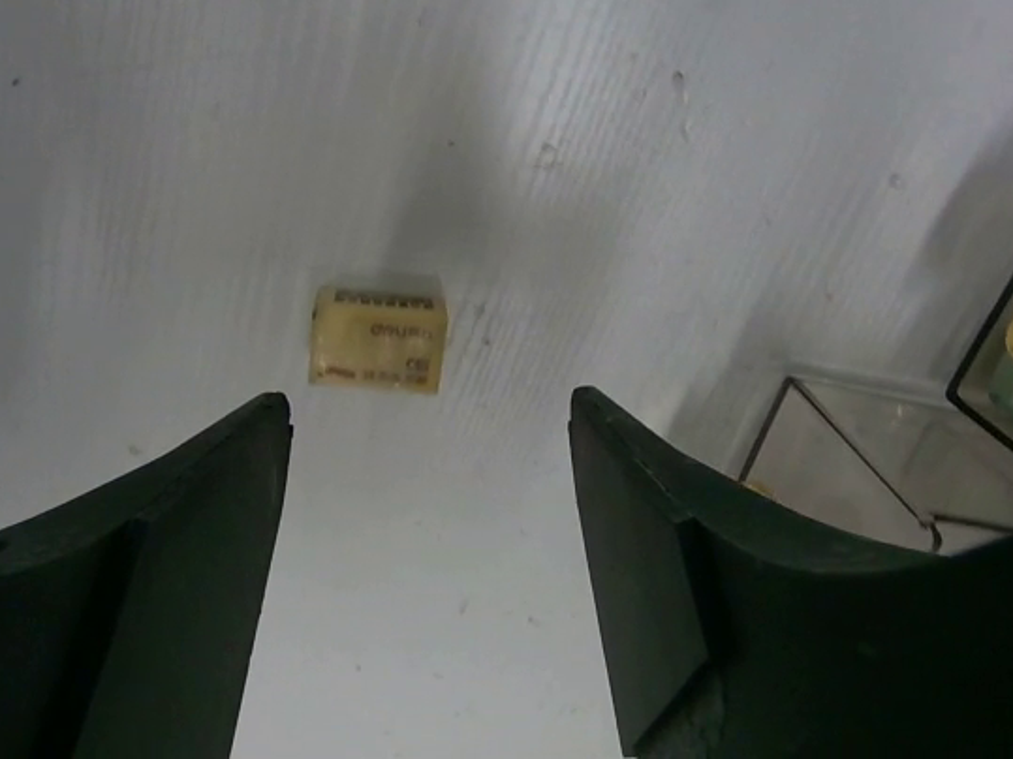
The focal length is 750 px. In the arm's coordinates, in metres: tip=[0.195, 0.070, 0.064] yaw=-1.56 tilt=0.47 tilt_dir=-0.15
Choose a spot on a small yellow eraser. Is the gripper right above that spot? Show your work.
Small yellow eraser: pixel (378, 337)
Going straight down, the gripper lands at: (421, 338)
Gap right in the image ≈ -0.010 m
Gap up in the image ≈ 0.000 m
Image right, in the arm's axes = (cos(yaw), sin(yaw)) = (cos(-1.56), sin(-1.56)) = (0.011, -1.000)
Image up, in the arm's axes = (-sin(yaw), cos(yaw)) = (1.000, 0.011)
Move = gap right × image right + gap up × image up = -0.010 × (0.011, -1.000) + 0.000 × (1.000, 0.011) = (0.000, 0.010) m
Target = tip + move = (0.195, 0.070) + (0.000, 0.010) = (0.195, 0.080) m
Distance to move = √(0.000² + 0.010²) = 0.010 m
Lined up (within 0.02 m)? 0.010 < 0.02, so yes
